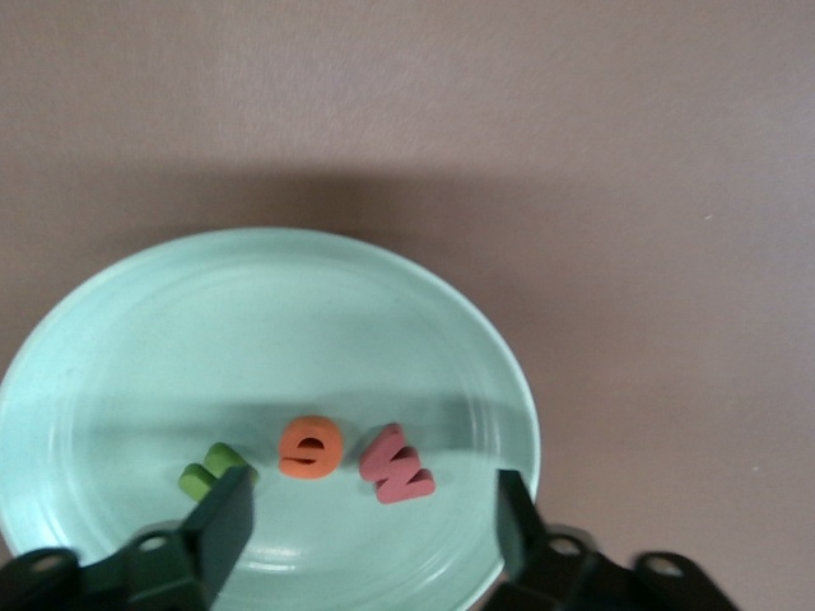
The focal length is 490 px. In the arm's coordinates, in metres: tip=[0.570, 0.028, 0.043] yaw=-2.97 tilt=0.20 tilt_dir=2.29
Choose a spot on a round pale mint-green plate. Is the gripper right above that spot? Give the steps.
Round pale mint-green plate: at (219, 336)
Spot straight below the gripper: (372, 422)
Error right in the picture ~ -0.056 m
Error up in the picture ~ 0.041 m
Picture right, in the arm's axes = (cos(yaw), sin(yaw)) = (cos(-2.97), sin(-2.97)) = (-0.985, -0.171)
Picture up, in the arm's axes = (-sin(yaw), cos(yaw)) = (0.171, -0.985)
Move = error right * picture right + error up * picture up = -0.056 * (-0.985, -0.171) + 0.041 * (0.171, -0.985) = (0.062, -0.031) m
Goal = tip + move = (0.570, 0.028) + (0.062, -0.031) = (0.632, -0.003) m
Distance to move = sqrt(0.062**2 + (-0.031)**2) = 0.069 m
Lined up (within 0.02 m)? 0.069 >= 0.02, so no
